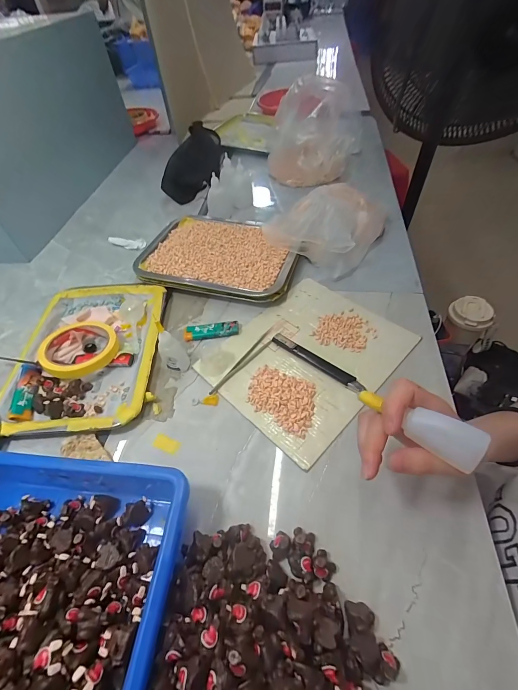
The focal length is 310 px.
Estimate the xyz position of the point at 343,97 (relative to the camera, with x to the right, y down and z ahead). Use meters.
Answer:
(0.222, -0.650, 0.822)

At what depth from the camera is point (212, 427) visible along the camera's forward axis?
0.372m

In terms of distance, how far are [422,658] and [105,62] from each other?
0.949 m

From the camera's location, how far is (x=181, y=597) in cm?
24.8

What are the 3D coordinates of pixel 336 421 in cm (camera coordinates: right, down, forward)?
(8.9, 8.8, 35.9)

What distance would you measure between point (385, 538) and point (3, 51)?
2.893ft

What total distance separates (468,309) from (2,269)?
0.967 metres

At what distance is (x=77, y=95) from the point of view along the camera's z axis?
0.607 m

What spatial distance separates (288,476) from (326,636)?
12.6 cm

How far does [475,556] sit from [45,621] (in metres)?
0.354

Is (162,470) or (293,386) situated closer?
(162,470)

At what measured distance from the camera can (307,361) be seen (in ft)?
1.347

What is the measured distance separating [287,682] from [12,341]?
532 millimetres

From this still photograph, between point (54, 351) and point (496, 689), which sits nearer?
point (496, 689)

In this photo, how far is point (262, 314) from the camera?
1.568 feet

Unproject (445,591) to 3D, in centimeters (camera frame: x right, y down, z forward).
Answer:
(15.6, 20.6, 26.2)

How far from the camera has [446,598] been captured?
26.0cm

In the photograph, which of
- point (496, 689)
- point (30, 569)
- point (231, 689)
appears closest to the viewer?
point (231, 689)

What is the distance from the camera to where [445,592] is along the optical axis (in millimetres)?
262

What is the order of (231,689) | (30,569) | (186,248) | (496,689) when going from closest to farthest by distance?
(231,689)
(496,689)
(30,569)
(186,248)

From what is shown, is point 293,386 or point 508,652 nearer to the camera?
point 508,652

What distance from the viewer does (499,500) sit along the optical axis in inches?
12.36

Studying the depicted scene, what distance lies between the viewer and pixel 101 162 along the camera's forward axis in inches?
27.07
